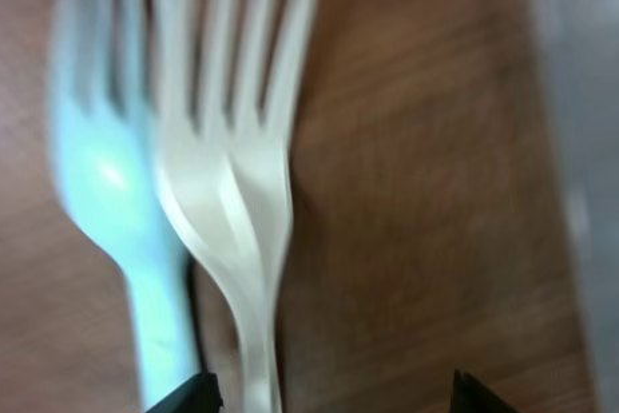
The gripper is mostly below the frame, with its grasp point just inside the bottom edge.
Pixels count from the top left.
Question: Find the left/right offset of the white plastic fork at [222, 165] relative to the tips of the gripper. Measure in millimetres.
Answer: Left 20 millimetres.

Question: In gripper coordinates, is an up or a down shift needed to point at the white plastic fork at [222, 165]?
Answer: Up.

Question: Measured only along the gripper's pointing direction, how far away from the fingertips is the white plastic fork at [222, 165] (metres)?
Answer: Approx. 0.007 metres.

